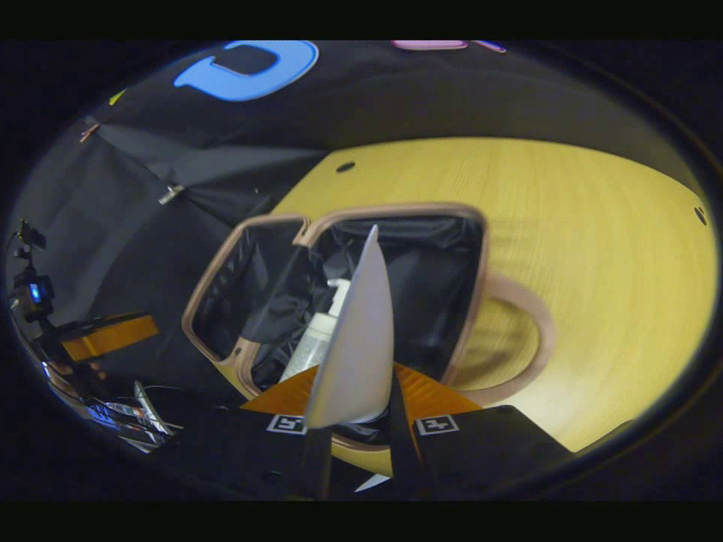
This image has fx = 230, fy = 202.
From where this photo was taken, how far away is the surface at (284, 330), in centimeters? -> 26.1
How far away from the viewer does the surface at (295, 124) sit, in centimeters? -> 43.3
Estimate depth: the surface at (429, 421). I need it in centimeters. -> 6.7
